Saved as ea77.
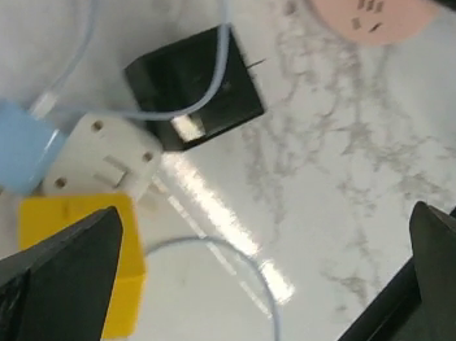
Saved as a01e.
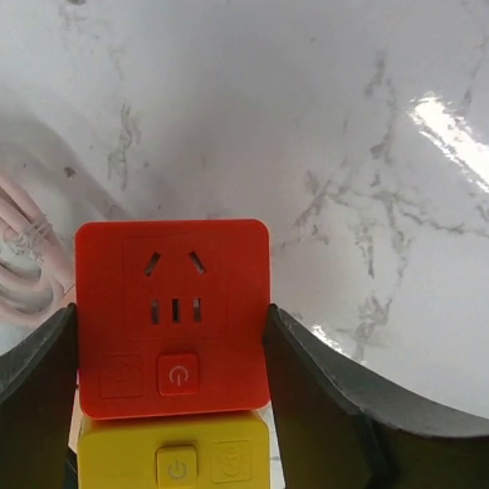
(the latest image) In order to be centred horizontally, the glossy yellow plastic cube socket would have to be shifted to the right.
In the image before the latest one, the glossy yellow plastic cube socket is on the left.
